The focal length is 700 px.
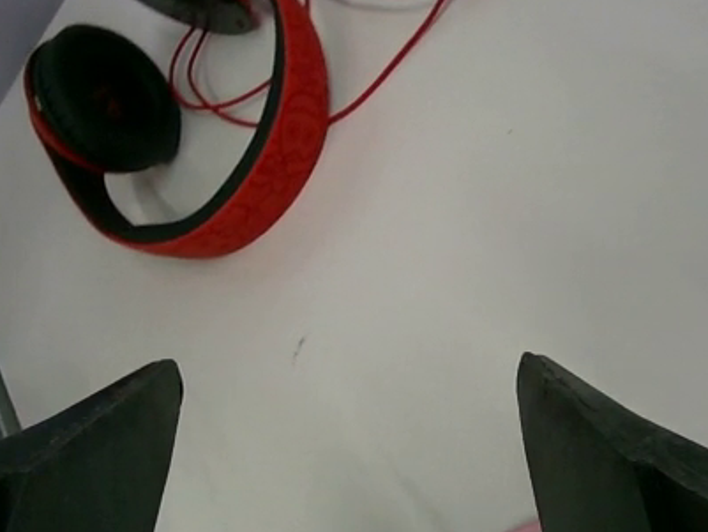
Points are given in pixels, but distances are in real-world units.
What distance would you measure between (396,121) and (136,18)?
0.271 metres

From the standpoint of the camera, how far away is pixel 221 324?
1.196ft

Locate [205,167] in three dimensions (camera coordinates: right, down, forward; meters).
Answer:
(-0.086, -0.057, 0.409)

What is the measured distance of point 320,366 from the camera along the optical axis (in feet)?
1.042

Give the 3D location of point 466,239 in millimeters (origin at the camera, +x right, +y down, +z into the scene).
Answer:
(47, -11, 290)

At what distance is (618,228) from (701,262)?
0.104 feet

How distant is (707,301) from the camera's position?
226 mm

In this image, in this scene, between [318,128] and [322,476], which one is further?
[318,128]

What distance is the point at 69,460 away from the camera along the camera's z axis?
0.096 metres

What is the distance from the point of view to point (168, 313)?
1.289ft

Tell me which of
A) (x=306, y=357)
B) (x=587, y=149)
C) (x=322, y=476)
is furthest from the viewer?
(x=306, y=357)

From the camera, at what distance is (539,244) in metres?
0.269

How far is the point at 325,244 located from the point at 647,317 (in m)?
0.154

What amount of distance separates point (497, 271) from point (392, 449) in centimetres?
8.4

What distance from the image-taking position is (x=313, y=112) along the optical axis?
13.54 inches

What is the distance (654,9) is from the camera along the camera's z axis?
0.877 ft

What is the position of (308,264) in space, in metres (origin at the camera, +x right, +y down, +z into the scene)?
(-0.022, -0.001, 0.340)

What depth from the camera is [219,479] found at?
0.335 metres

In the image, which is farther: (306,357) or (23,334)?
(23,334)

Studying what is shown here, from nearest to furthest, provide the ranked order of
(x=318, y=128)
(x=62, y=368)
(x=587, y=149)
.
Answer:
(x=587, y=149)
(x=318, y=128)
(x=62, y=368)

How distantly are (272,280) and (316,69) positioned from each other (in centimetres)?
10.6

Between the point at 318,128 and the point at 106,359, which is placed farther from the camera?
the point at 106,359

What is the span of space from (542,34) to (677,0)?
0.176ft
